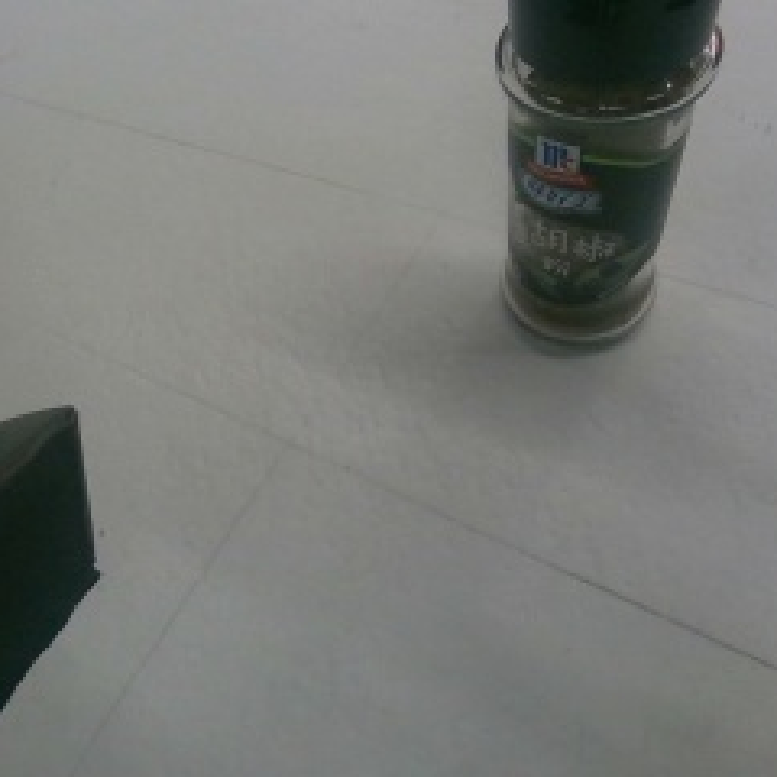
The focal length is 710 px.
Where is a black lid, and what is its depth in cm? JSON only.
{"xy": [594, 40], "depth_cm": 12.3}
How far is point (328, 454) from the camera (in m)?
0.192
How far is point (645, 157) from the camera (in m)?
0.140
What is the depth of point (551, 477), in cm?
17.8
